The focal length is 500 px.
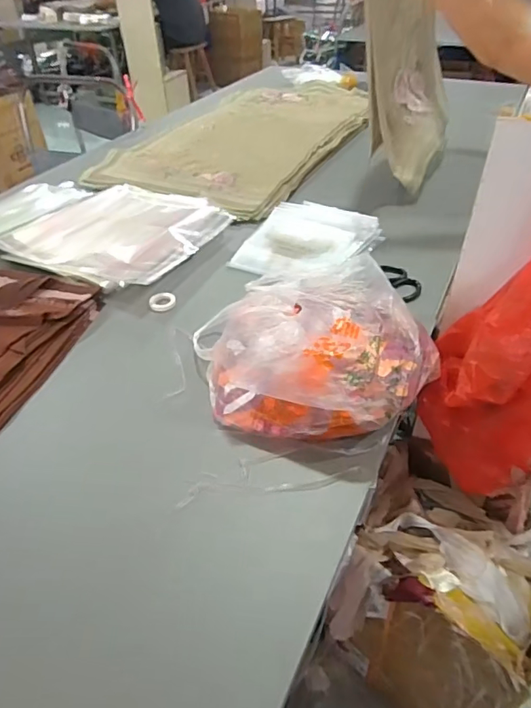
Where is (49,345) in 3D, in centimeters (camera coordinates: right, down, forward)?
(-36.1, -1.5, 82.8)

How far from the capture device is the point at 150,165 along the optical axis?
1384 mm

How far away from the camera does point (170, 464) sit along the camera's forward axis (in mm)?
679

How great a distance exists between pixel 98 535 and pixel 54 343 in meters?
0.356

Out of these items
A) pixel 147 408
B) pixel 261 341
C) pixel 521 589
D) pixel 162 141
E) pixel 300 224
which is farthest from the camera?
pixel 162 141

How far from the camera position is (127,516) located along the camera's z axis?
0.638m

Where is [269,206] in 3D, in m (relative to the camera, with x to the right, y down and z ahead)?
(0.008, -0.354, 1.182)

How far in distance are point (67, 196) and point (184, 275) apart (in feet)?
1.784

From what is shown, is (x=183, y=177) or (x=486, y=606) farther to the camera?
(x=183, y=177)

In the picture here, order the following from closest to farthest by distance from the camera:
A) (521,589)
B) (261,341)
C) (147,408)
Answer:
(261,341)
(147,408)
(521,589)

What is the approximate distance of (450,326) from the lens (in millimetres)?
811

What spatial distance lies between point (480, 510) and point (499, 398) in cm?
29.6

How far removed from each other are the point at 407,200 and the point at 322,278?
1.801 feet

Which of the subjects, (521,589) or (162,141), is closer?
(521,589)

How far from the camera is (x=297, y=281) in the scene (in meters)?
0.828

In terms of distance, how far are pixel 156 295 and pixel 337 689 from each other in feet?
2.969

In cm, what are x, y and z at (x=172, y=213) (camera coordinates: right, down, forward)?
(-21.3, -32.4, 113.5)

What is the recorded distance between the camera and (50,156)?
76.84 inches

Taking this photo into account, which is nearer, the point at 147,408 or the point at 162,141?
the point at 147,408

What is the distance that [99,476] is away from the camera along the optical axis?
656 mm

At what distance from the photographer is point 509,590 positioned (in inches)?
32.35

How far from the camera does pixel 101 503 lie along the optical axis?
0.640m

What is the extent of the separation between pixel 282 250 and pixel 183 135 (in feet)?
2.540
